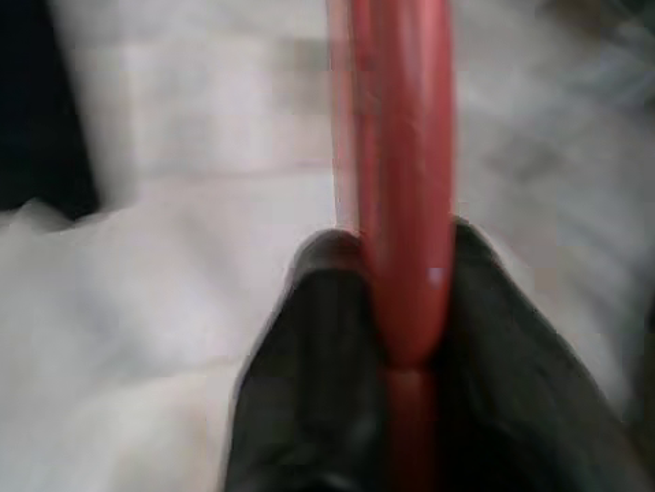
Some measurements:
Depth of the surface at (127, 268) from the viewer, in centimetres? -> approx. 83.1cm
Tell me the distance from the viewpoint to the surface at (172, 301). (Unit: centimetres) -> approx. 84.7cm
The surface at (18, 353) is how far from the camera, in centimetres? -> approx. 76.5cm
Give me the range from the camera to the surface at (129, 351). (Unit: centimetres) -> approx. 80.9cm
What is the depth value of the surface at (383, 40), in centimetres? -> approx. 6.2cm
